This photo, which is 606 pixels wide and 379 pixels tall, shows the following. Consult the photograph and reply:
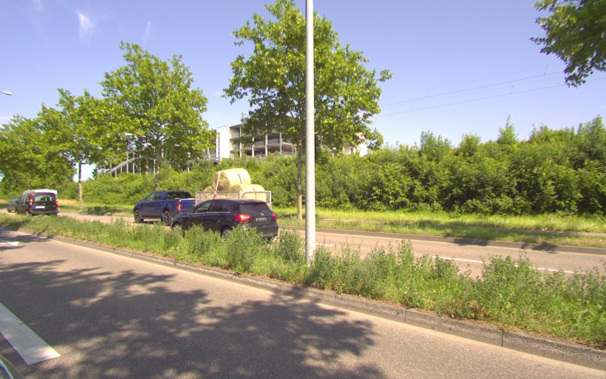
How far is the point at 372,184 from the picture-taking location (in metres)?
28.6

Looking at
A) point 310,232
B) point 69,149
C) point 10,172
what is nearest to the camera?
point 310,232

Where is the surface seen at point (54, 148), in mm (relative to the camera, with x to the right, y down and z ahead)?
(-23718, -3757, 34125)

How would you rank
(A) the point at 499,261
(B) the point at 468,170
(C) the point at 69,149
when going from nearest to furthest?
(A) the point at 499,261 < (B) the point at 468,170 < (C) the point at 69,149

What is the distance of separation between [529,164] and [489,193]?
9.99 feet

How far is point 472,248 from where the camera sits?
406 inches

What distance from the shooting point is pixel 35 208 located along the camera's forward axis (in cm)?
2327

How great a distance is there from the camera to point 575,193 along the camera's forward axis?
19.8m

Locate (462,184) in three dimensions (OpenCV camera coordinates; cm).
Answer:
(1045, -34, 2401)

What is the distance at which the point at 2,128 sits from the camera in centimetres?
4663

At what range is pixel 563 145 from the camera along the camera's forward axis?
22.3 metres

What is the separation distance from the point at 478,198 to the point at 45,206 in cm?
2801

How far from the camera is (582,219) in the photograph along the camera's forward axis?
16.7 meters

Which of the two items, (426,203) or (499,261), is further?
(426,203)

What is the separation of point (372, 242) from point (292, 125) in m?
11.2

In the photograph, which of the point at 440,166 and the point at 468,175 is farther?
the point at 440,166

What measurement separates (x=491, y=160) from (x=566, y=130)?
25.8ft

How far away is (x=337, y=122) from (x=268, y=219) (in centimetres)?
884

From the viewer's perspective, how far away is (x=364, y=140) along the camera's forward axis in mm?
19111

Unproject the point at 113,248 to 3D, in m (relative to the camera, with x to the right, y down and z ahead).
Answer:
(-4.90, 1.48, 9.25)

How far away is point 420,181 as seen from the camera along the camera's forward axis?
89.7 ft

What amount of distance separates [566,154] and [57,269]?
26.1 metres

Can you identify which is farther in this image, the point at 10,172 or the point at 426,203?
the point at 10,172
